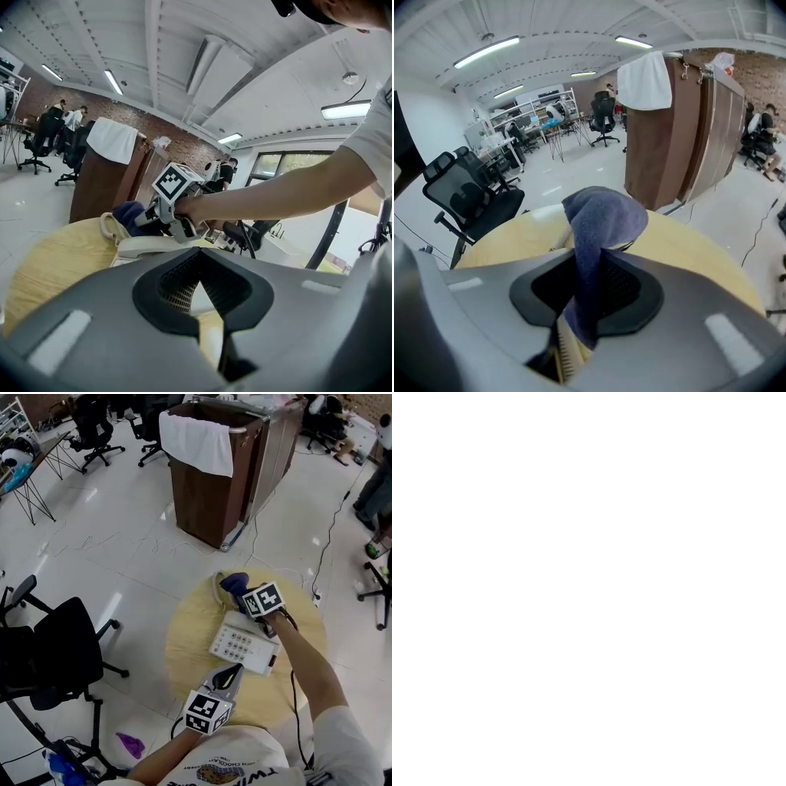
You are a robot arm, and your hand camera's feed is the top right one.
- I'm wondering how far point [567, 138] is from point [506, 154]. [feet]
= 6.6
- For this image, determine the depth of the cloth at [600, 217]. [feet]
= 0.3
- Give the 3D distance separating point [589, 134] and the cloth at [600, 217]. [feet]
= 12.2
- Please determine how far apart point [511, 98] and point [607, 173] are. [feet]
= 18.0
